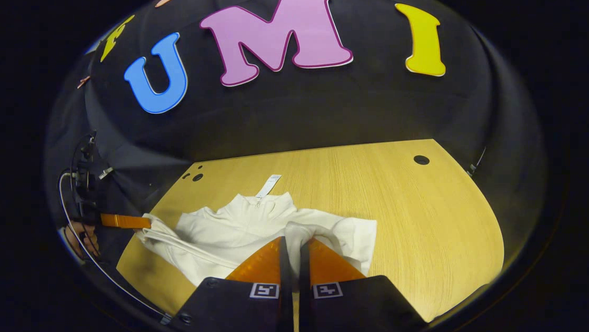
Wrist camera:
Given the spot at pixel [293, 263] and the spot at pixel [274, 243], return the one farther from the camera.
the spot at pixel [274, 243]
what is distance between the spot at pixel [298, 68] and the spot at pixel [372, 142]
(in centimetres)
around 39.9 cm
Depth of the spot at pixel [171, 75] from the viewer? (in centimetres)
around 31.8 cm
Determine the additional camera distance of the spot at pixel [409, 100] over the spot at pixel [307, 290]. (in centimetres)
around 34.4 cm
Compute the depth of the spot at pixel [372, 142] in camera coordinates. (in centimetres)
around 58.3 cm
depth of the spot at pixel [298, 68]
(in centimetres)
around 37.6 cm
